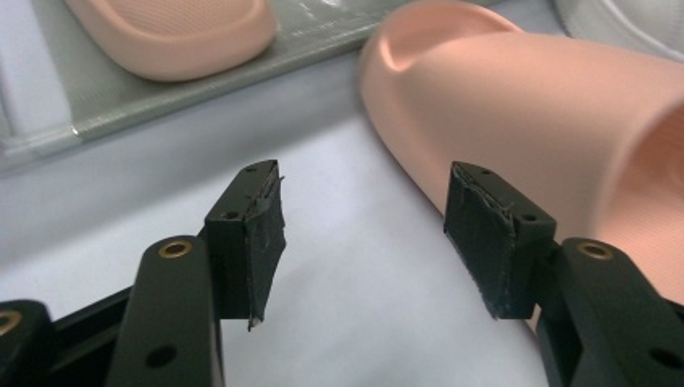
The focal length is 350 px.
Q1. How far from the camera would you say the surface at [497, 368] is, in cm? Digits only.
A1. 13.6

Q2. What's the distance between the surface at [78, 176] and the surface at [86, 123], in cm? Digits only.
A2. 2.5

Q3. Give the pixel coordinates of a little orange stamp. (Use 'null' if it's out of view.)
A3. null

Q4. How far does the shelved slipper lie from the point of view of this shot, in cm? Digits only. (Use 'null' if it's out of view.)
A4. 15.8

